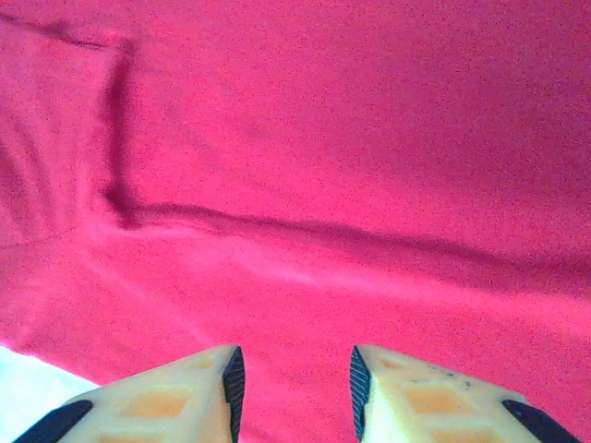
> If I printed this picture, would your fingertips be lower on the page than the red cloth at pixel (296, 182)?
yes
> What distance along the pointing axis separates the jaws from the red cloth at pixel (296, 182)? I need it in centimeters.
11.0cm
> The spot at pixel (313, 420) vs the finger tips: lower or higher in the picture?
lower
